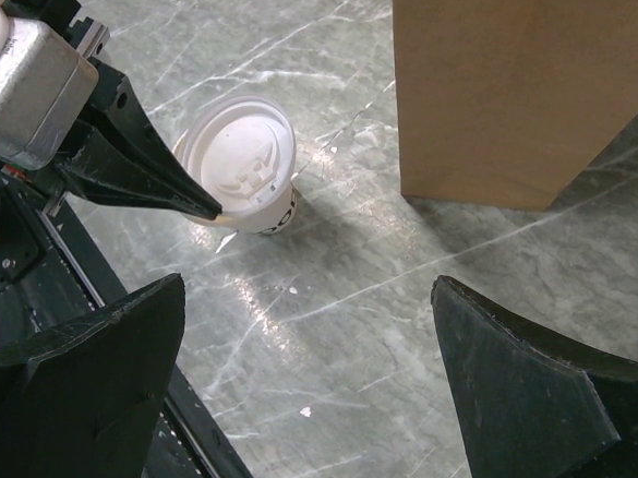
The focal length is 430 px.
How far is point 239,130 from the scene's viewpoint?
0.320m

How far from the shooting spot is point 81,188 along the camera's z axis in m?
0.242

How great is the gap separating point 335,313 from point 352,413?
3.34 inches

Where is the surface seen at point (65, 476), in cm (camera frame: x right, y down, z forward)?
(-4.9, 4.6, 8.3)

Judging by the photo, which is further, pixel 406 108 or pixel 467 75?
pixel 406 108

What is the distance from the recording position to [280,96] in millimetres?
450

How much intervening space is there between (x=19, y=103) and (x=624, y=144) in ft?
1.368

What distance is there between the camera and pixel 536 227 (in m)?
0.359

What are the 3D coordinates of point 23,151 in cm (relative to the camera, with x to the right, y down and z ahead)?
(-9.6, -2.8, 13.8)

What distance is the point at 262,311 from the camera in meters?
0.406

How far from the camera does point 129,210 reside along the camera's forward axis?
46.9 centimetres

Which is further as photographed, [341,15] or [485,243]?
[341,15]

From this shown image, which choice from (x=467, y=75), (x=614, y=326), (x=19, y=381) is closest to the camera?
(x=19, y=381)

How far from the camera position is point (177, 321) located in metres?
0.140

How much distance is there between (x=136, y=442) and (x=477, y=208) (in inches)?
13.06

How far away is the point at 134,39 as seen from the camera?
1.710 ft

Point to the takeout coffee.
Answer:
(239, 174)

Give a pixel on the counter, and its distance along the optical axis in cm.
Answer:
(404, 288), 37.7 cm

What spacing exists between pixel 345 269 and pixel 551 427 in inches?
12.68

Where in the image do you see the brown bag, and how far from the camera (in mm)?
(522,70), 185 mm
